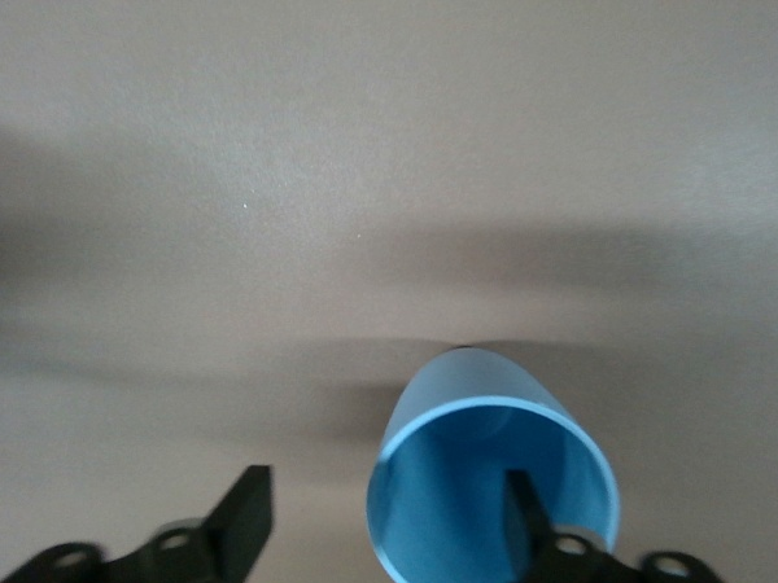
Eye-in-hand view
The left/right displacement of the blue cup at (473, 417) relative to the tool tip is 38mm to the right.
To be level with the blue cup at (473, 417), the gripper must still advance 88mm.
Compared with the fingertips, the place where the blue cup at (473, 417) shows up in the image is higher.
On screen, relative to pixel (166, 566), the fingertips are higher.
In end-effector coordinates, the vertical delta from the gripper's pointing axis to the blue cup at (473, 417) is 4mm up.
